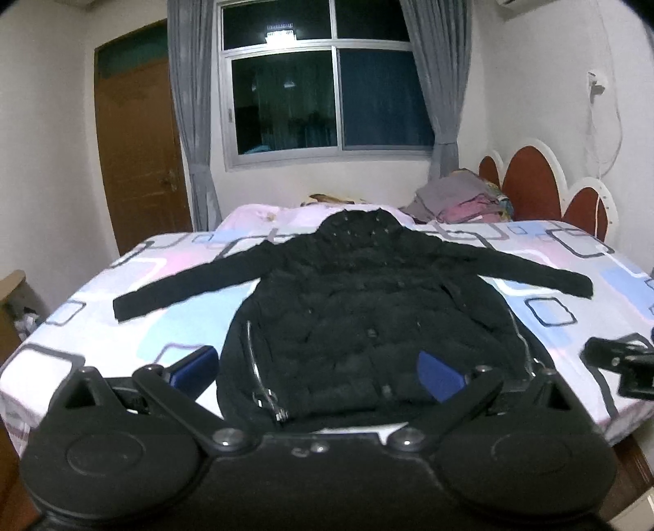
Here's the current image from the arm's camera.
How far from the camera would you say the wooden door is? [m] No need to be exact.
About 1.96 metres.
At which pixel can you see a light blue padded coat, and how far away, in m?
No light blue padded coat in view.
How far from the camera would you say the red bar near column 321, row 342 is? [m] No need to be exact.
Not found.
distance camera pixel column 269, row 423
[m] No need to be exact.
About 0.31 metres.
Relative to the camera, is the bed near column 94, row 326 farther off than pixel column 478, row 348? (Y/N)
Y.
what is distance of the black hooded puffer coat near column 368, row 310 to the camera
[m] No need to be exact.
About 0.50 metres.
